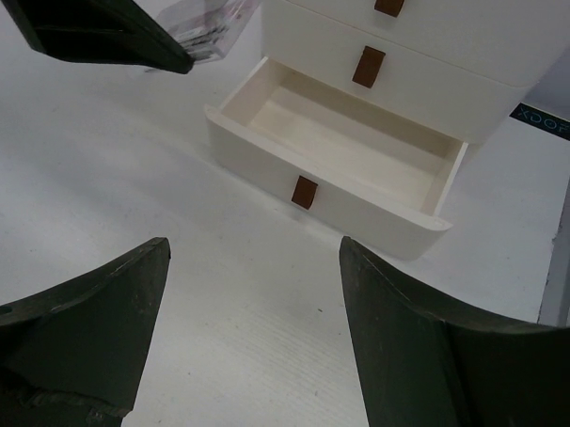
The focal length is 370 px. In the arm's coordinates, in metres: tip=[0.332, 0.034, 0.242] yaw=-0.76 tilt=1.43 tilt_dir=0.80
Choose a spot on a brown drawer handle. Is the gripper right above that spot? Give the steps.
Brown drawer handle: at (370, 64)
Spot straight below the gripper: (254, 349)
Offset right in the image: about 0.104 m
Offset up in the image: about 0.233 m
Image right, in the arm's axes = (cos(yaw), sin(yaw)) = (cos(-0.76), sin(-0.76)) = (0.725, -0.689)
Image up, in the arm's axes = (-sin(yaw), cos(yaw)) = (0.689, 0.725)
Move = offset right * image right + offset up * image up = 0.104 * (0.725, -0.689) + 0.233 * (0.689, 0.725) = (0.236, 0.097) m
Goal = tip + move = (0.332, 0.034) + (0.236, 0.097) = (0.568, 0.131) m
Distance to move = sqrt(0.236^2 + 0.097^2) = 0.255 m
Lined up (within 0.02 m)? 0.255 >= 0.02, so no
